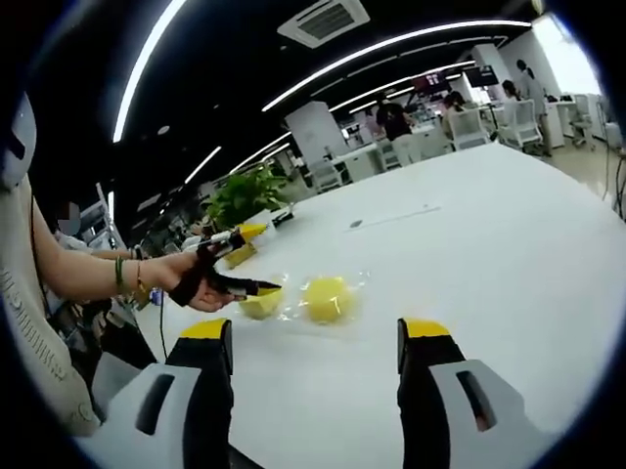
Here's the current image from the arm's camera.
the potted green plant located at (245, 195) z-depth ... 79.6cm
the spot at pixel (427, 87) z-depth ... 226.2cm
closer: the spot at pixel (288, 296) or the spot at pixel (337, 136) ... the spot at pixel (288, 296)
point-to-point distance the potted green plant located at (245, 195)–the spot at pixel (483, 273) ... 80.7cm
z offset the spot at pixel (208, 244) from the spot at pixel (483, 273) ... 8.4cm
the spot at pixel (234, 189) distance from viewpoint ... 77.8cm
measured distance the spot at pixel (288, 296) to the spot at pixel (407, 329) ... 37.3cm
